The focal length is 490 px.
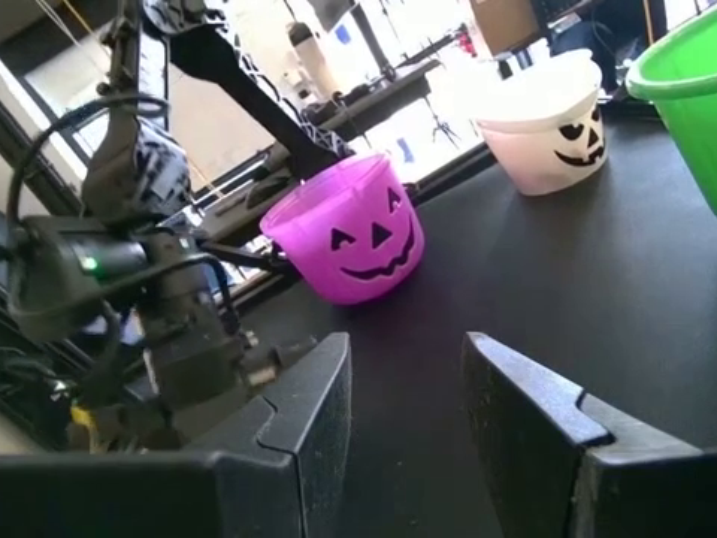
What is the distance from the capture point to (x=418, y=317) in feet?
1.573

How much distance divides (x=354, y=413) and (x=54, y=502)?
38.5 cm

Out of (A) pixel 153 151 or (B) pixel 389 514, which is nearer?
(B) pixel 389 514

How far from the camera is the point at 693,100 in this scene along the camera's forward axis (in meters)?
0.257

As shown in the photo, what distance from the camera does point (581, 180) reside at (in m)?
0.542

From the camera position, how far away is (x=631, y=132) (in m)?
0.576

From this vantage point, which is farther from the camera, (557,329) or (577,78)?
(577,78)

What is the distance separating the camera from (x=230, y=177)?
327.5 centimetres

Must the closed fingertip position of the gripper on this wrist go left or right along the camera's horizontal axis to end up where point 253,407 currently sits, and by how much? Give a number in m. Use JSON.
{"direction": "left", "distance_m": 0.027}

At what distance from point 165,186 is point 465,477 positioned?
295 mm

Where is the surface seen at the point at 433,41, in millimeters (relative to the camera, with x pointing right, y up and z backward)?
(477, 1440, -3046)

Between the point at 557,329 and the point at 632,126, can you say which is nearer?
the point at 557,329

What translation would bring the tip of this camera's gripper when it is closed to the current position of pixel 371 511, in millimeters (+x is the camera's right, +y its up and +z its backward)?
(-3, -137, -200)

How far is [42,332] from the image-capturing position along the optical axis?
0.302 metres

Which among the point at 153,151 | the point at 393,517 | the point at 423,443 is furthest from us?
the point at 153,151

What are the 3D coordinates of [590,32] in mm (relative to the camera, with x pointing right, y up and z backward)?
(1150, 1173, -2367)

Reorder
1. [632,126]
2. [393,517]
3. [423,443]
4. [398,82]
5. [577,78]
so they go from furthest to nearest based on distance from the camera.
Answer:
[398,82] > [632,126] > [577,78] > [423,443] > [393,517]

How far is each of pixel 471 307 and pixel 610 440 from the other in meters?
0.393

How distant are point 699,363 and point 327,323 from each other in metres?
0.387

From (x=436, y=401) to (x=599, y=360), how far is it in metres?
0.118

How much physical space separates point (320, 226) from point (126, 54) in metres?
0.238

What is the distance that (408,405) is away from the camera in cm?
37.6

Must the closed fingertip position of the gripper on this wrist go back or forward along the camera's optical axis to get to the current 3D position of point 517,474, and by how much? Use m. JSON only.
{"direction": "back", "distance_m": 0.032}

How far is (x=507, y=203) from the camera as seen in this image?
59.4 cm

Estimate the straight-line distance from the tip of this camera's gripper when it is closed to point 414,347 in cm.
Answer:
33.8

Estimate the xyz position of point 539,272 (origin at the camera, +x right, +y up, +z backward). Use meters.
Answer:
(0.163, -0.003, -0.434)

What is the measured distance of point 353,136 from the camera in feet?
4.003
